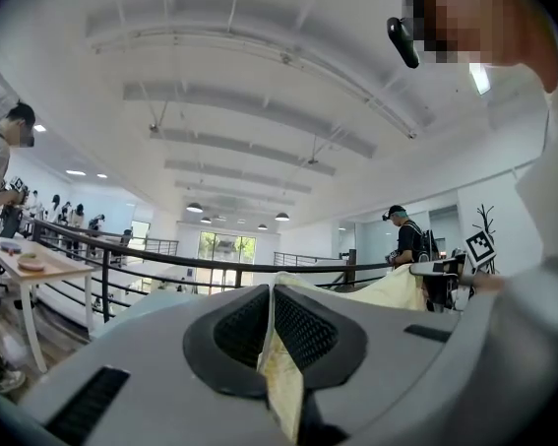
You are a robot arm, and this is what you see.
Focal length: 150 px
The camera sees the spot at (222, 152) at a depth of 13.4 ft.
Looking at the spot at (316, 155) and the spot at (275, 126), the one further back is the spot at (316, 155).
Straight-line distance, the spot at (401, 212) to the spot at (222, 152): 15.1 ft.
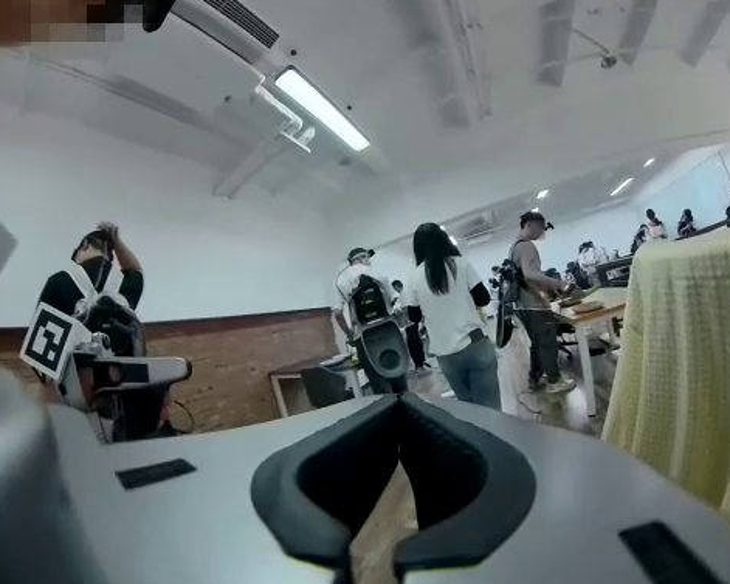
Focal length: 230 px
The camera sees the spot at (237, 154) at a depth of 8.2 ft.
Looking at the spot at (538, 298) and the spot at (217, 177), the one further back is the spot at (217, 177).
Straight-line distance, the spot at (538, 188) to the spot at (538, 298): 6.1 ft.
